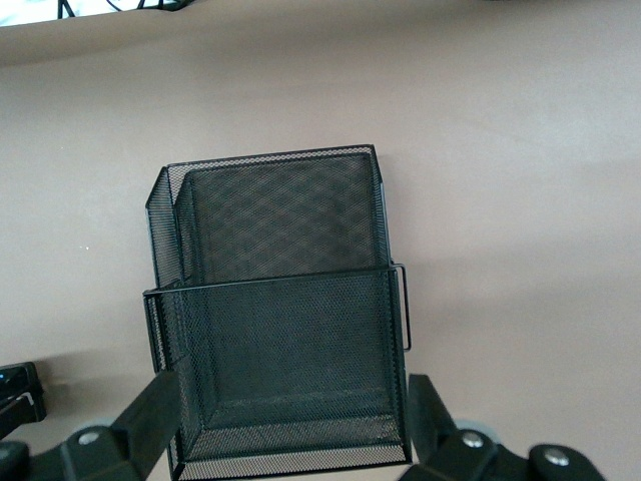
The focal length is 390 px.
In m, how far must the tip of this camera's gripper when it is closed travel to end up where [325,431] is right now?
0.319

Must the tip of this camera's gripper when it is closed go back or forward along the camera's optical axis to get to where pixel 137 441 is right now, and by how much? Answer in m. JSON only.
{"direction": "back", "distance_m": 0.048}

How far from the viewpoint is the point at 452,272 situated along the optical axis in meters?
0.522

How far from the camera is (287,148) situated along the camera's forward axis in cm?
51.4

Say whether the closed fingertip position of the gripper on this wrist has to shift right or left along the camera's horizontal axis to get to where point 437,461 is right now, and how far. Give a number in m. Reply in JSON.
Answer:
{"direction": "right", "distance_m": 0.039}

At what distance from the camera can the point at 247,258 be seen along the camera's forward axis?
1.714 feet

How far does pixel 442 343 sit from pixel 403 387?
0.160 meters

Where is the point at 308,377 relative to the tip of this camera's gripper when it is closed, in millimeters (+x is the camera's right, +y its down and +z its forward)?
(-8, 120, 351)

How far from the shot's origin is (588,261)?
0.518m

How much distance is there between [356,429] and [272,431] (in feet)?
0.319

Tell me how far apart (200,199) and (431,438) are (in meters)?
0.460

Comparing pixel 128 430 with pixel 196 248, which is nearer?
pixel 128 430

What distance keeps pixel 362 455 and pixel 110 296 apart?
388mm

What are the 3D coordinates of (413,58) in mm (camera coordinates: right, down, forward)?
(118, -240, 503)

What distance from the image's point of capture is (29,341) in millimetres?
540

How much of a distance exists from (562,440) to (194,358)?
514 millimetres

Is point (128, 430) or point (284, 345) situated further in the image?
point (284, 345)

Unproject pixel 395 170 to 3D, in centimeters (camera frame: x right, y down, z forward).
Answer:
(9.5, -9.4, 51.4)

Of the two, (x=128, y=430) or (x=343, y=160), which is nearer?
(x=128, y=430)

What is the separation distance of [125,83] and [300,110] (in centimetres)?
23.6

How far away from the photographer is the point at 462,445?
102mm

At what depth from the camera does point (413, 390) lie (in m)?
0.139

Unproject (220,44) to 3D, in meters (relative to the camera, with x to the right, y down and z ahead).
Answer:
(-0.134, -0.260, 0.506)

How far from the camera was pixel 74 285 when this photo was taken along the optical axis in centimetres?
53.2

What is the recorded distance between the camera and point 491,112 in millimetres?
506
